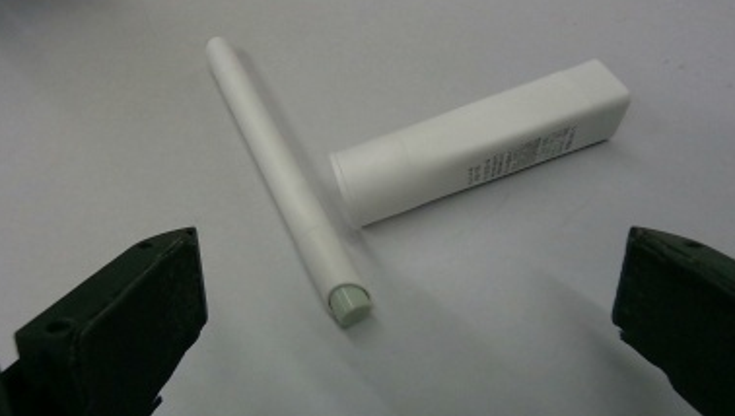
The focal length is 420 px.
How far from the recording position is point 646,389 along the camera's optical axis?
0.098 m

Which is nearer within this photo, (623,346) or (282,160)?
(623,346)

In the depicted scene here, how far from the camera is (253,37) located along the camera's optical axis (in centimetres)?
20.3

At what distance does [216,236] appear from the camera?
146 mm

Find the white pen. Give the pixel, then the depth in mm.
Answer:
[282, 177], 142 mm

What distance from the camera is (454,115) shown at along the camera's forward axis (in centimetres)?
12.6

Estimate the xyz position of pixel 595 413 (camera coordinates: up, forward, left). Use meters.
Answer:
(-0.048, 0.098, -0.053)

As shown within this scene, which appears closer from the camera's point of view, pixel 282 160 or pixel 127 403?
pixel 127 403

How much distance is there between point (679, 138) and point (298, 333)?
13.1cm

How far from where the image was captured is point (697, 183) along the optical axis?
122mm

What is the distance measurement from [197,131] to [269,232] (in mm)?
65

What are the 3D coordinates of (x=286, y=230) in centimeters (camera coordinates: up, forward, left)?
(-0.8, 14.2, 2.7)

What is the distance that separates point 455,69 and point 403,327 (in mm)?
103

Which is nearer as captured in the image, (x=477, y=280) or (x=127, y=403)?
(x=127, y=403)

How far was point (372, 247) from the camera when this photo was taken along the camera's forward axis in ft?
0.433

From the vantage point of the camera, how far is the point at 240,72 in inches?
6.91

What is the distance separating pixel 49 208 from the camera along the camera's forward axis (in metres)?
0.169

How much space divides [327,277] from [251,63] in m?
0.121
